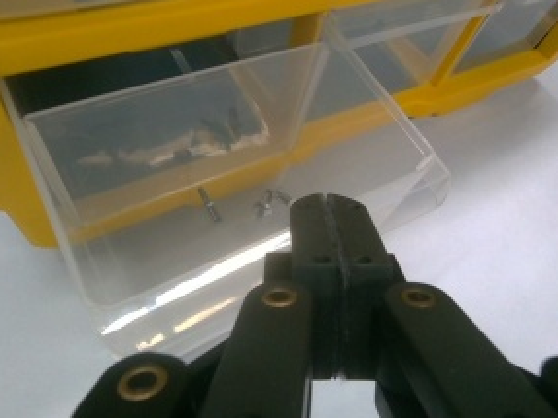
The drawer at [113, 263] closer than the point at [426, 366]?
Nope.

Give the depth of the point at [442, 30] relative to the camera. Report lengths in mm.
239mm from the camera.

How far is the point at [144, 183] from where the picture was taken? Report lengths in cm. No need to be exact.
Roughly 19cm from the viewpoint.

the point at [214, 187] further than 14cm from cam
Yep.

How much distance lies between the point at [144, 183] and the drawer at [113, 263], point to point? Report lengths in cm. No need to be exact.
~5cm

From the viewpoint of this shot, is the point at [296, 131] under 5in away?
Nope.

